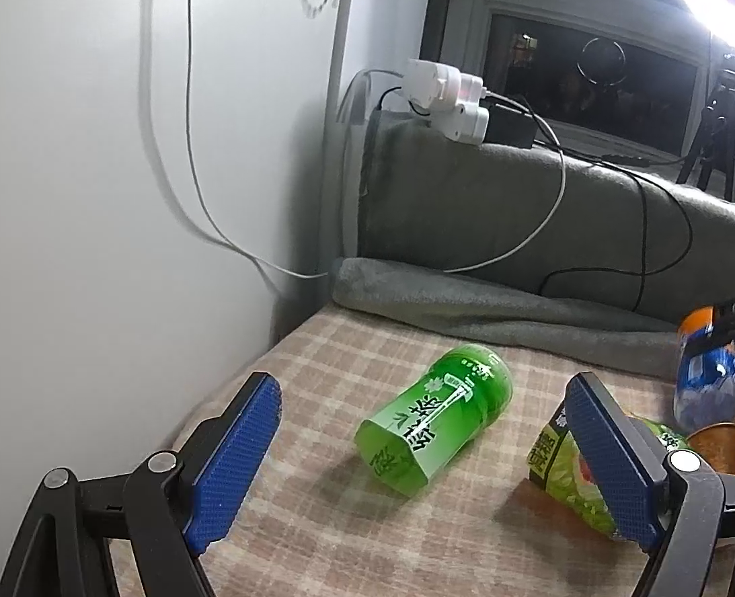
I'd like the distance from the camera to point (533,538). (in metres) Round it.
0.22 metres

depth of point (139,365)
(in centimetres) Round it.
28 centimetres

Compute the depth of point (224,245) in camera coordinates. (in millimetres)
348 millimetres

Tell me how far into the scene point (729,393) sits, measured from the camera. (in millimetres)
233 millimetres

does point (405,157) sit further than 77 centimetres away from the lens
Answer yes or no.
No

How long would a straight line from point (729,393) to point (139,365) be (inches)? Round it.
18 inches

